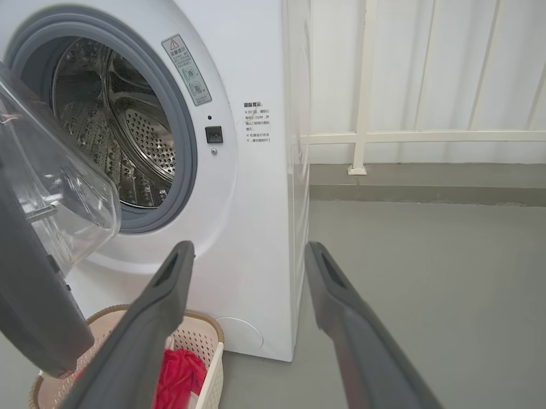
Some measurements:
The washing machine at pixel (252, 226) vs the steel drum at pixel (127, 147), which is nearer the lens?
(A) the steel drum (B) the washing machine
B
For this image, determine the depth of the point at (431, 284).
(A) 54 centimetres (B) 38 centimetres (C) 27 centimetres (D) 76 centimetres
D
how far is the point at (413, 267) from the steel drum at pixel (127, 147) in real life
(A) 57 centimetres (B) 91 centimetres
B
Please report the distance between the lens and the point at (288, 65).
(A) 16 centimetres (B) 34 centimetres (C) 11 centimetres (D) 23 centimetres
B
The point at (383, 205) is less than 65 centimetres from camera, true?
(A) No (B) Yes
A
